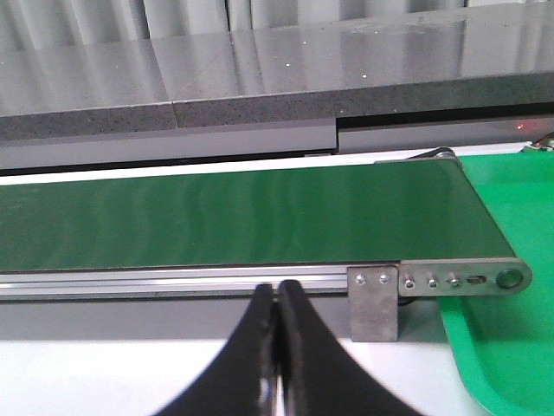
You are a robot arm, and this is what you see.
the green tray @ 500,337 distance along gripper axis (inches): 6.0
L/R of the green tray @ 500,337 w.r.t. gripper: right
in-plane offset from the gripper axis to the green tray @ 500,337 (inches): 6.1 to the right; 5.0 down
